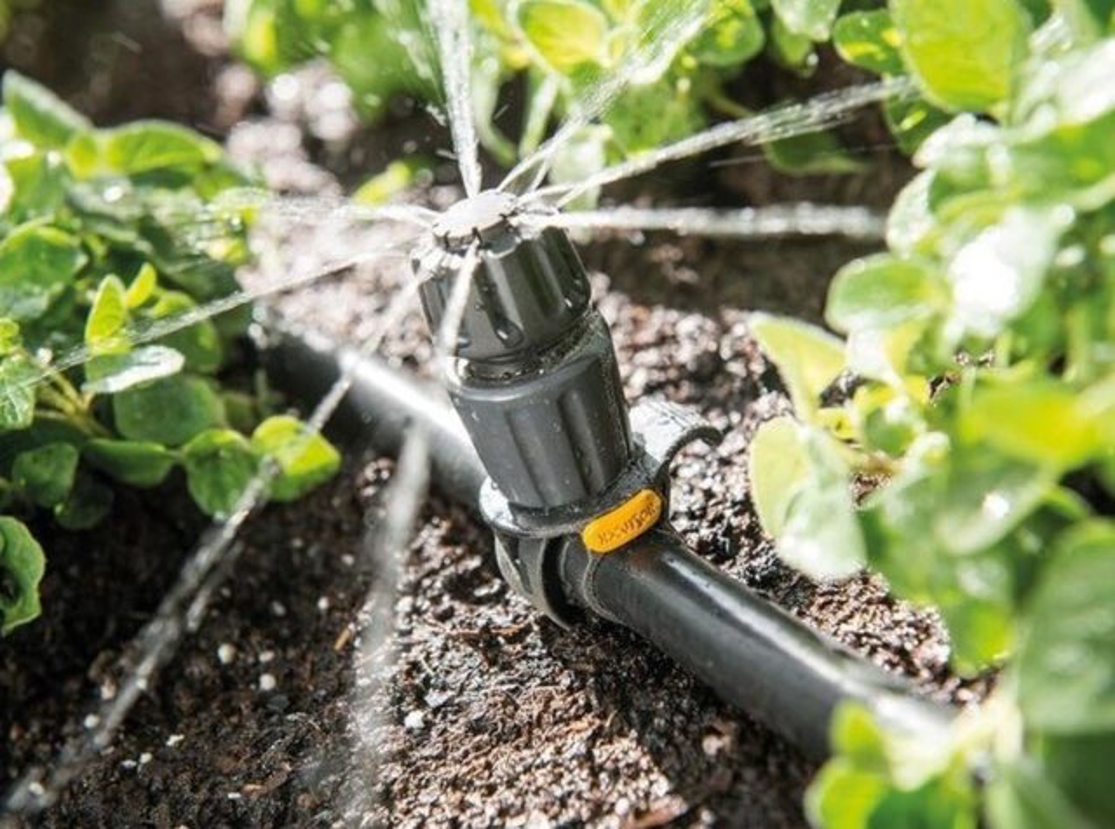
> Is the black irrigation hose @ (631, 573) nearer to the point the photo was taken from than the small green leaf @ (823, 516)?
No
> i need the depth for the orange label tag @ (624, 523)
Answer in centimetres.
38.2 centimetres
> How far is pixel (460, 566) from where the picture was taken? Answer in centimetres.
44.1 centimetres
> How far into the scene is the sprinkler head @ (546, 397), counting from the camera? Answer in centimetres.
36.3 centimetres
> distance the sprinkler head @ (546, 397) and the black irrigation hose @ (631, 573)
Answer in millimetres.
39 millimetres
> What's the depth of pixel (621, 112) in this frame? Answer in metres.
0.452 metres
